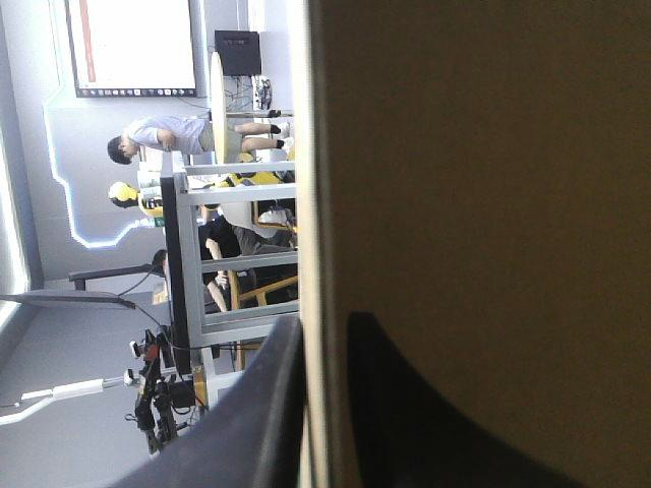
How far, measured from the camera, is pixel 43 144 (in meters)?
4.73

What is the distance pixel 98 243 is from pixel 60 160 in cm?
88.2

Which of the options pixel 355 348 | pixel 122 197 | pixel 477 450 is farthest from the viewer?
pixel 122 197

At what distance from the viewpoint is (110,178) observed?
5.02 m

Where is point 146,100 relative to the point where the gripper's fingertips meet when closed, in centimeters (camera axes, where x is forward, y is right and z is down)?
(489.5, -173.2, -121.2)

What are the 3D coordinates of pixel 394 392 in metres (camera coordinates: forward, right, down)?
(0.082, 0.012, 0.028)

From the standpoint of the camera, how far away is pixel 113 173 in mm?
5017

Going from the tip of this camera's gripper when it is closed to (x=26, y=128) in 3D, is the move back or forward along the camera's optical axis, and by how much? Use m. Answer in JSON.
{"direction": "forward", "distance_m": 4.531}

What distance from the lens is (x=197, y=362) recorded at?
312.0 cm

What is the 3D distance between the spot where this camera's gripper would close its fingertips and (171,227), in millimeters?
2675

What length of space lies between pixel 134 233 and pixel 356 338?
17.870 ft

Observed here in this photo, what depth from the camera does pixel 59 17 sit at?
4576 mm

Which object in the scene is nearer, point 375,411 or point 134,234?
point 375,411

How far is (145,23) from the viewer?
16.062ft

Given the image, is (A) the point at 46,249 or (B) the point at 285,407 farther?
(A) the point at 46,249

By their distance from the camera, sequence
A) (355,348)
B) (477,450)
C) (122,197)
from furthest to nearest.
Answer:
(122,197), (355,348), (477,450)

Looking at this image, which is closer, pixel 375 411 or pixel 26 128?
pixel 375 411

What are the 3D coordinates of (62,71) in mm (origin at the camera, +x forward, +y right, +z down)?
(4664, -2377, -1354)

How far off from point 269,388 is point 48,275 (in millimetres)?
5641

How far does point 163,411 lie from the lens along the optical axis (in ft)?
10.02

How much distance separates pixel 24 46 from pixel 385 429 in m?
5.37

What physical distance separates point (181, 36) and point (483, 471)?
5.50 metres

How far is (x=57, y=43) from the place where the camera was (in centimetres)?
460.5

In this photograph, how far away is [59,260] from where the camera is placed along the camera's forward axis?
5.02m

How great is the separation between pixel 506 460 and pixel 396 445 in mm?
14

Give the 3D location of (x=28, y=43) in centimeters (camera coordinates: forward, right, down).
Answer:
(449.3, -258.5, -155.6)
